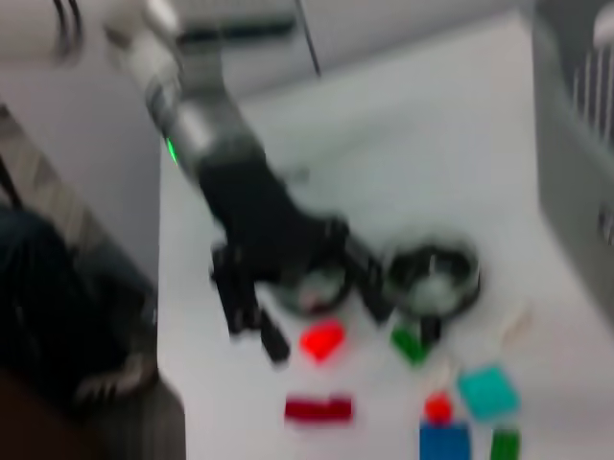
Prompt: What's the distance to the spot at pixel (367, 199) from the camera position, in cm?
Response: Seen from the camera, the spot at pixel (367, 199) lies at a depth of 57.9cm.

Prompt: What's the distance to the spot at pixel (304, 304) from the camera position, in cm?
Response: Seen from the camera, the spot at pixel (304, 304) lies at a depth of 46.5cm.

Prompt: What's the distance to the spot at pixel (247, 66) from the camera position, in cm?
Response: Seen from the camera, the spot at pixel (247, 66) lies at a depth of 76.1cm.

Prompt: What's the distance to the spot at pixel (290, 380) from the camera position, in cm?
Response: Seen from the camera, the spot at pixel (290, 380) lies at a depth of 45.7cm.

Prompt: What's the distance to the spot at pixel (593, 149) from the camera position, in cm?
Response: Seen from the camera, the spot at pixel (593, 149) lies at a depth of 33.0cm.

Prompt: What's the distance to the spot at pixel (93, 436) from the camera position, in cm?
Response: Seen from the camera, the spot at pixel (93, 436) lies at a depth of 127.5cm.

